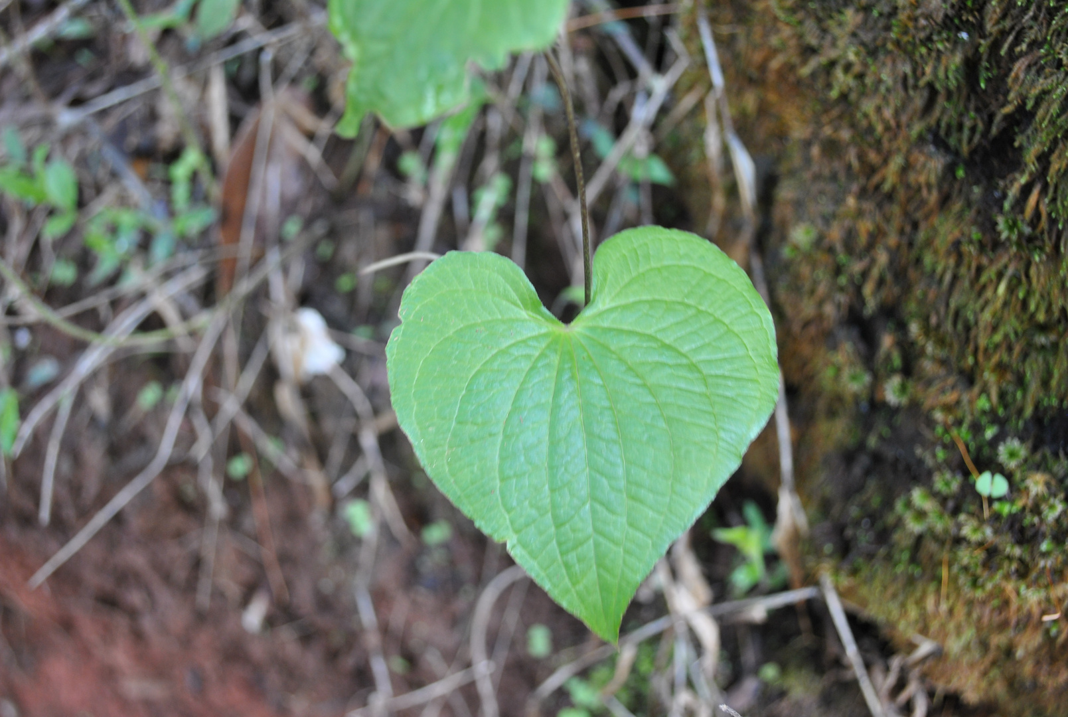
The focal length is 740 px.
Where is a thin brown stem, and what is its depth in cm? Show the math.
Pixel: (577, 170)
Edges: (551, 52), (587, 305)
Size in pixels = √((587 - 551)² + (305 - 52)²) = 256 px
Actual size ≈ 5.6 cm
Distance from the camera = focal length · actual size / size in pixels = 740 · 5.6 / 256 = 16.2 cm
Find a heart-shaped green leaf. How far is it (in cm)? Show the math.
Pixel: (584, 406)
Edges: (415, 448), (773, 355)
Size in pixels = √((773 - 415)² + (448 - 355)²) = 370 px
Actual size ≈ 6.9 cm
Distance from the camera = focal length · actual size / size in pixels = 740 · 6.9 / 370 = 13.8 cm
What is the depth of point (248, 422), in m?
0.287
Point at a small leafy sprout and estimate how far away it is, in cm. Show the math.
Pixel: (748, 548)
Edges: (747, 592), (750, 500)
Size in pixels = √((750 - 747)² + (592 - 500)²) = 92 px
Actual size ≈ 2.8 cm
Distance from the camera = focal length · actual size / size in pixels = 740 · 2.8 / 92 = 22.5 cm
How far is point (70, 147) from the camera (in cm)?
30.2
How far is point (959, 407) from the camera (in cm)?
16.4
